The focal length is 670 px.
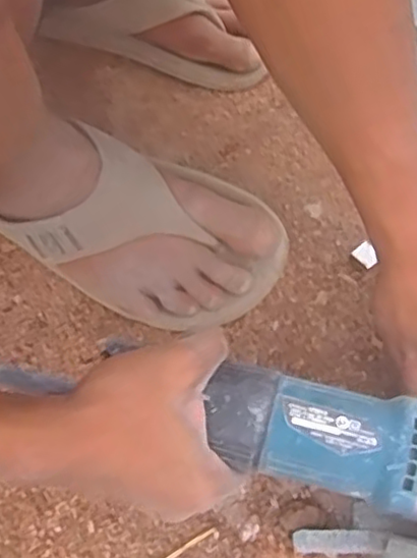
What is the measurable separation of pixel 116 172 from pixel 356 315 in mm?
203

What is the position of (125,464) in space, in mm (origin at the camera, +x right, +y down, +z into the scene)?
(-41, 93, 335)

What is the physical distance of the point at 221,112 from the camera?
2.033ft

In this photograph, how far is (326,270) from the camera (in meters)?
0.509

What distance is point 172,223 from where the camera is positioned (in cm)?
46.8

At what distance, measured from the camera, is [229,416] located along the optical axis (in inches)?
14.12

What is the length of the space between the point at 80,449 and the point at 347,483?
14.1 cm

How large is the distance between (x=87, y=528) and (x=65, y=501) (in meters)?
0.026

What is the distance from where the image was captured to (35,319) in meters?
0.523

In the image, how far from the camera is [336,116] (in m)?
0.339

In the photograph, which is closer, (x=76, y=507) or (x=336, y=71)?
(x=336, y=71)

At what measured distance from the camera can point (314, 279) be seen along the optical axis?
0.508m

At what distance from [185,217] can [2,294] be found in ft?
0.536

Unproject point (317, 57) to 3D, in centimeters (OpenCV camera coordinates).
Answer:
(5.3, -10.7, 32.3)

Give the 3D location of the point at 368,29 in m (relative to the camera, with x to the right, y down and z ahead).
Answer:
(0.075, -0.117, 0.312)

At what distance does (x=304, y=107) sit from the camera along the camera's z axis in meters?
0.346

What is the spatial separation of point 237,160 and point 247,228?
0.105 metres

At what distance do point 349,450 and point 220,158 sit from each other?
29.5 cm

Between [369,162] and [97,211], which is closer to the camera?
[369,162]

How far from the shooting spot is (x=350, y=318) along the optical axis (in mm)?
494

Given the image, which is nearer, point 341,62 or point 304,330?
point 341,62
